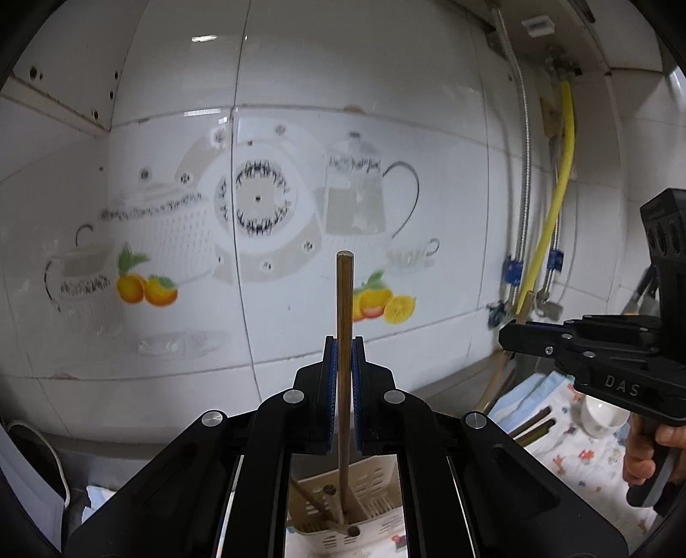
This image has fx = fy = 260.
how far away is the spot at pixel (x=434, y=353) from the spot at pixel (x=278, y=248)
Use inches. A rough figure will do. 10in
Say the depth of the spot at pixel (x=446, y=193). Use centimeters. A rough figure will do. 29cm
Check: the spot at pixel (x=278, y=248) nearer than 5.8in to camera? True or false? false
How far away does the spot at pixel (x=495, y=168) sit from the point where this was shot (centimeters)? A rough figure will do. 32cm
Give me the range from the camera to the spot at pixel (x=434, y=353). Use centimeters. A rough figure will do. 36cm
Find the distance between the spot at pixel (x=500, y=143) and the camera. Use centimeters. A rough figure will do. 32cm
